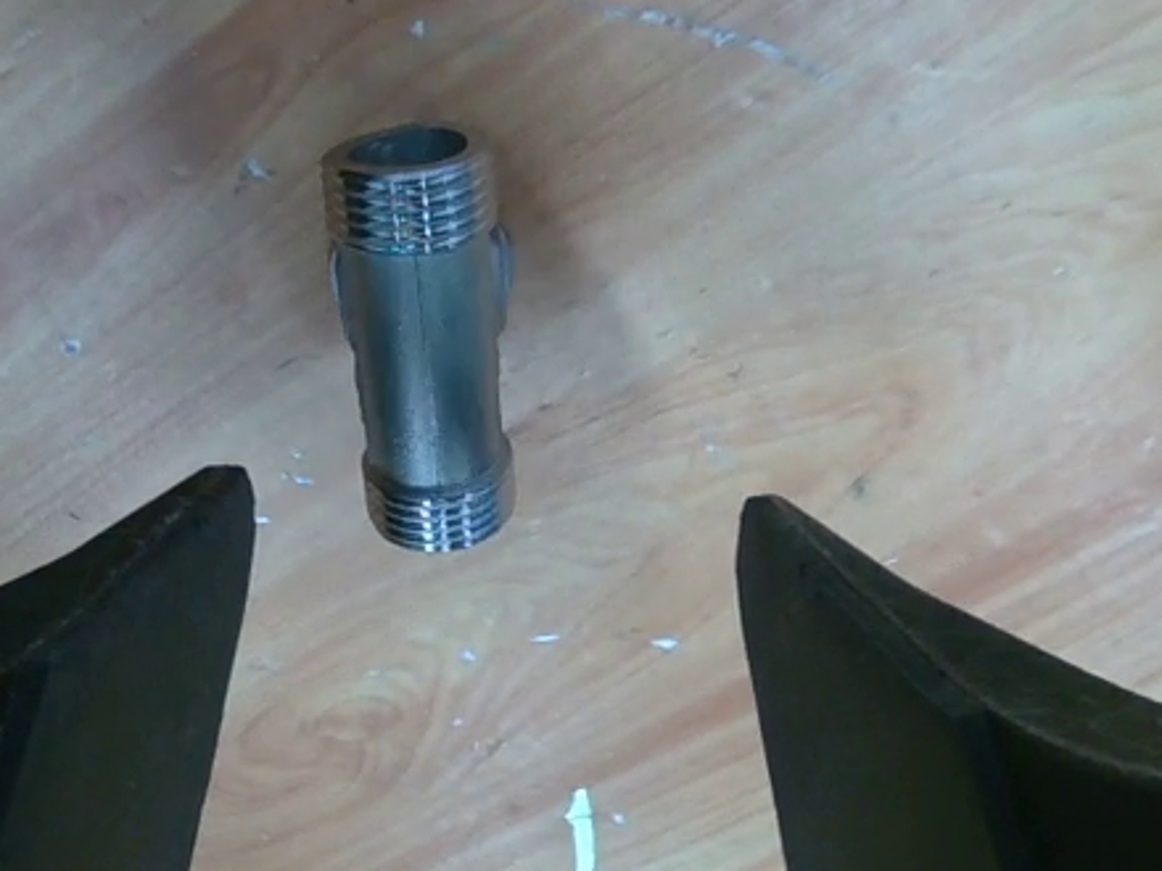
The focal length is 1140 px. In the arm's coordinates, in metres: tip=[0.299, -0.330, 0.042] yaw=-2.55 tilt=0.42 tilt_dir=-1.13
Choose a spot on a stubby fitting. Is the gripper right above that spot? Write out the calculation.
Stubby fitting: pixel (418, 238)
Going straight down, the gripper lands at: (493, 504)
Offset right in the image ≈ -0.008 m
Offset up in the image ≈ 0.039 m
Image right, in the arm's axes = (cos(yaw), sin(yaw)) = (cos(-2.55), sin(-2.55)) = (-0.830, -0.558)
Image up, in the arm's axes = (-sin(yaw), cos(yaw)) = (0.558, -0.830)
Move = offset right × image right + offset up × image up = -0.008 × (-0.830, -0.558) + 0.039 × (0.558, -0.830) = (0.028, -0.028) m
Goal = tip + move = (0.299, -0.330) + (0.028, -0.028) = (0.327, -0.358) m
Length of the move = √(0.028² + (-0.028)²) = 0.040 m
Lined up (within 0.02 m)? 0.040 ≥ 0.02, so no
